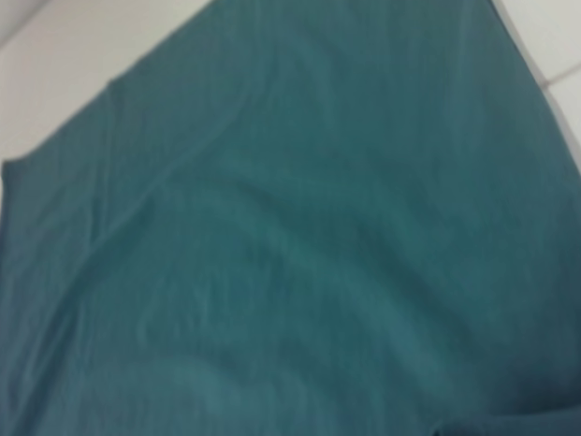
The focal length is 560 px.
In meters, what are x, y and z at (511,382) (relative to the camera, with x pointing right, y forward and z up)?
(0.088, 0.227, -0.066)

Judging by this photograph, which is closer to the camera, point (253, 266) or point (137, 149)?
point (253, 266)

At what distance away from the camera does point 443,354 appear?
0.250 metres

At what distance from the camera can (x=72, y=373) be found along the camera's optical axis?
1.380 feet

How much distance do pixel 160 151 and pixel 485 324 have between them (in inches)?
12.55

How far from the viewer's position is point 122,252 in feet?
1.470

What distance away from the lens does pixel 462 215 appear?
274mm

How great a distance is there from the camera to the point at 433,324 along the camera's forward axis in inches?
10.19

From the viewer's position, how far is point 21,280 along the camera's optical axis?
1.748 feet

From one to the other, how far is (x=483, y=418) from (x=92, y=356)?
0.290m

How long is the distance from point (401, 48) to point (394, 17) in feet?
0.095

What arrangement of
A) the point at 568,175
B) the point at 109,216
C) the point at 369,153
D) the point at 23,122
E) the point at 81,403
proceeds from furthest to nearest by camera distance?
the point at 23,122, the point at 109,216, the point at 81,403, the point at 369,153, the point at 568,175

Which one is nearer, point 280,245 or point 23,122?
point 280,245

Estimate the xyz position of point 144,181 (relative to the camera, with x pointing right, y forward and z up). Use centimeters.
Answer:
(-12.1, 47.3, 3.0)

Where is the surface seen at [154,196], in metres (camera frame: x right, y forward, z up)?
(-0.108, 0.452, 0.017)

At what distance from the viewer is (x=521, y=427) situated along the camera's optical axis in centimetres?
21.5

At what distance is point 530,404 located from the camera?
0.220 metres

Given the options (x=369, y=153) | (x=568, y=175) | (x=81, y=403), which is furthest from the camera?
(x=81, y=403)

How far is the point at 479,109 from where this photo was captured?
0.966ft

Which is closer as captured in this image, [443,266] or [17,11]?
[443,266]

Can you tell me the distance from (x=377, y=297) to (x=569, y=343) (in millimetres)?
91

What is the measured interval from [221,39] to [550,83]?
0.979 feet

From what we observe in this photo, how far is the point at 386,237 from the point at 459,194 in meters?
0.043
